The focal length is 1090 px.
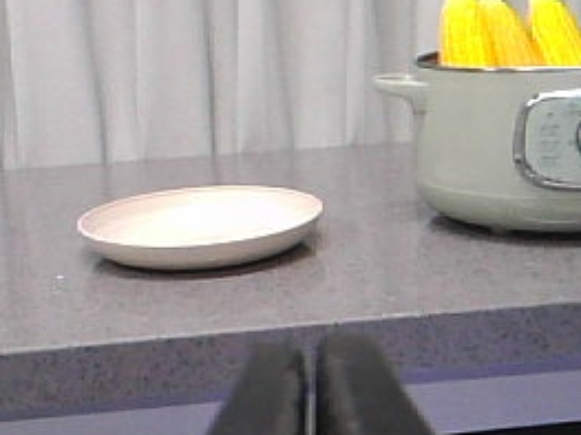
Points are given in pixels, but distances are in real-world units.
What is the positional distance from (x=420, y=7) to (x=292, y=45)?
0.158 m

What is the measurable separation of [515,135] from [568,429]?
0.212m

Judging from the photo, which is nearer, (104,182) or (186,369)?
(186,369)

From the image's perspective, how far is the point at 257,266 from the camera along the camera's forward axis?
2.686 feet

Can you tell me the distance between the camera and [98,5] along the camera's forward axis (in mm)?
1262

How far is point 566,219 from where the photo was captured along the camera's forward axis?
2.674ft

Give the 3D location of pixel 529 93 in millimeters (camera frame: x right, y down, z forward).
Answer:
(174, -90, 800)

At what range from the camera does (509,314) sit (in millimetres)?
705

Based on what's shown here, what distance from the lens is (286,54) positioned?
4.221 ft

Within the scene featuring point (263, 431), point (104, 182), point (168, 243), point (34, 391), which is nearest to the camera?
point (263, 431)

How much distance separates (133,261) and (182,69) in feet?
1.687

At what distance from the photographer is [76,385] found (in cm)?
67.2

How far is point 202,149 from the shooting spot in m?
1.309

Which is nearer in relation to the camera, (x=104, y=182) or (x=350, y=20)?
(x=104, y=182)

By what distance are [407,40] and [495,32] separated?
13.62 inches

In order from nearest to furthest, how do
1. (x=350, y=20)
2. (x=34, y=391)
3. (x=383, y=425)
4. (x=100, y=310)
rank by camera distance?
(x=383, y=425)
(x=34, y=391)
(x=100, y=310)
(x=350, y=20)

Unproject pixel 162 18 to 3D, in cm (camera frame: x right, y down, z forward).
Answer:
(-14.9, -23.0, 126.2)

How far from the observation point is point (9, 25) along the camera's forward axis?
1254mm

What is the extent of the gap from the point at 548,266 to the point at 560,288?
4.6cm

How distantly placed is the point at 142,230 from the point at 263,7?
446 mm

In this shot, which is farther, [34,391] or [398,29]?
[398,29]

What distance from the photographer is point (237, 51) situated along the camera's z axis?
1.277 metres

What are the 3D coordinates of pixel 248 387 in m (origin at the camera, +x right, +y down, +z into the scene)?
(-0.004, 0.016, 0.108)
